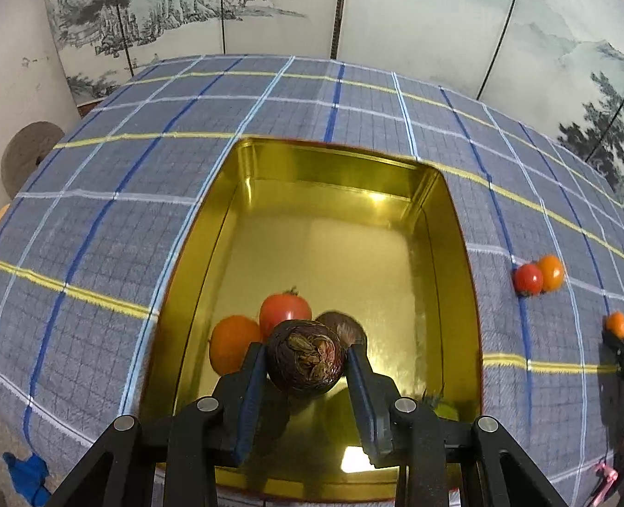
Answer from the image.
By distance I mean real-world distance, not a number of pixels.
Operator: So how far is pixel (101, 376) from pixel (261, 41)? Roughly is fine. Answer in a sentence.
Robot: The distance from pixel (101, 376) to pixel (261, 41) is 42in.
Operator: How far into the scene is pixel (385, 385), counting from the camera? Roughly is fine. Answer in a sentence.
Robot: The image puts pixel (385, 385) at a depth of 3in.
Operator: Please tell me whether pixel (122, 303) or pixel (190, 125) is farther from the camera. Answer in a sentence.
Robot: Depth comparison of pixel (122, 303) and pixel (190, 125): the farther is pixel (190, 125).
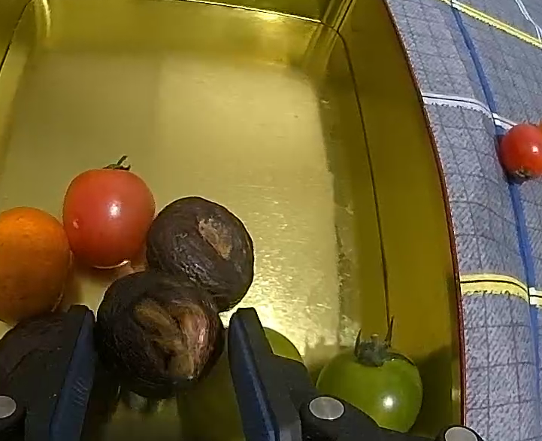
Operator: So how far is pixel (337, 266) from pixel (381, 25)? Roughly is fine. Answer in a sentence.
Robot: The distance from pixel (337, 266) to pixel (381, 25) is 4in.
Operator: How far into the scene is pixel (386, 252), counting from the camera? Roughly is fine. Answer in a sentence.
Robot: The image puts pixel (386, 252) at a depth of 7in.
Operator: Please tell me whether pixel (511, 11) or pixel (166, 190) is farther from the camera. Answer in a sentence.
Robot: Depth comparison of pixel (511, 11) and pixel (166, 190): the farther is pixel (511, 11).
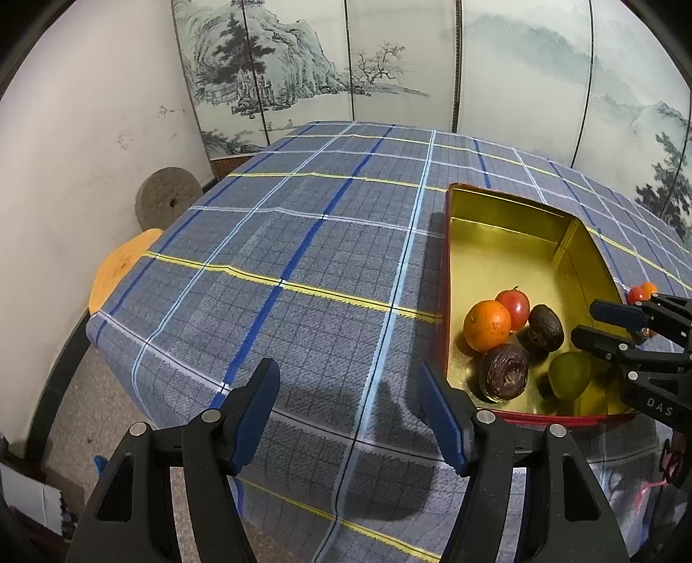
Operator: So how far is pixel (426, 470) from pixel (120, 272)? Roughly is fine. Answer in a sentence.
Robot: The distance from pixel (426, 470) to pixel (120, 272) is 32in.
Operator: How far into the scene is pixel (220, 271), counting from the camera? Roughly is fine. Answer in a sentence.
Robot: The image puts pixel (220, 271) at a depth of 10in.
Operator: Please tell me whether pixel (120, 272) or pixel (361, 228) is farther from the camera. Answer in a sentence.
Robot: Depth comparison of pixel (120, 272) and pixel (361, 228): the farther is pixel (120, 272).
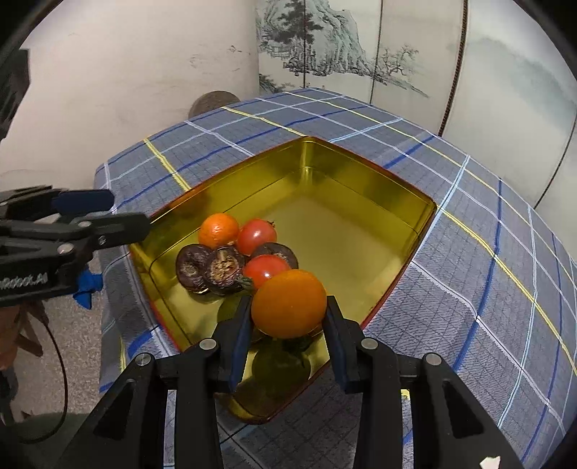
Operator: So how far is pixel (124, 159) from pixel (448, 127)? Roughly is fine. Answer in a sentence.
Robot: The distance from pixel (124, 159) to pixel (448, 127) is 40in.
Operator: How far into the scene is pixel (124, 159), counting from the camera? Roughly is fine. Answer in a sentence.
Robot: The image puts pixel (124, 159) at a depth of 13in.
Operator: Please tell me whether pixel (266, 382) or pixel (476, 225) is farther from the camera. Answer in a sentence.
Robot: Depth comparison of pixel (266, 382) and pixel (476, 225): the farther is pixel (476, 225).
